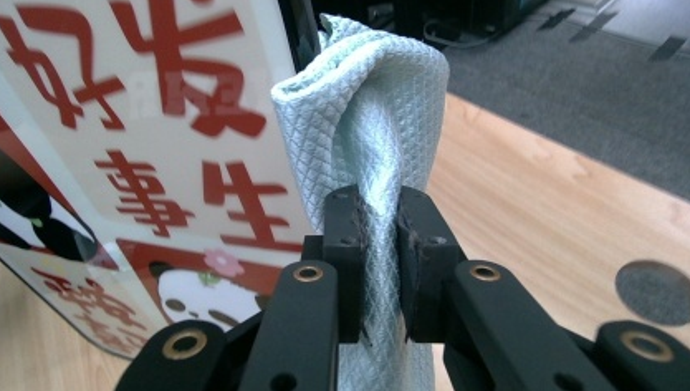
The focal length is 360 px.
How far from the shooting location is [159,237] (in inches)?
7.00

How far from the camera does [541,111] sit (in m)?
1.199

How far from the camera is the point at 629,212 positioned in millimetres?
297

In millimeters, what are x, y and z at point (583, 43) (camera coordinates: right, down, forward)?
(884, -562, 1324)

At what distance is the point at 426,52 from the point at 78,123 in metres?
0.135

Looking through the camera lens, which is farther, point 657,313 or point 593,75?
point 593,75

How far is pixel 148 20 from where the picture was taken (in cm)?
10.4

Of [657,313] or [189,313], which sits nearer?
[189,313]

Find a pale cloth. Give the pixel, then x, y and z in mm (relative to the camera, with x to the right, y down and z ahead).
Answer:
(368,105), at (6, -24, 95)

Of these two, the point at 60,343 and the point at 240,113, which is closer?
the point at 240,113

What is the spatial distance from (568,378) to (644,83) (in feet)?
4.937

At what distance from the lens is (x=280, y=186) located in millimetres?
114

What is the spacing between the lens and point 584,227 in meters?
0.299

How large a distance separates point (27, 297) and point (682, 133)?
1.507 meters

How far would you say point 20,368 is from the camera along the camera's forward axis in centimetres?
36.9

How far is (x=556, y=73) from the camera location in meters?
1.276

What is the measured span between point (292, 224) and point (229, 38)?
0.222 ft

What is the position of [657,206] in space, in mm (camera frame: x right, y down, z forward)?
(258, 9, 294)
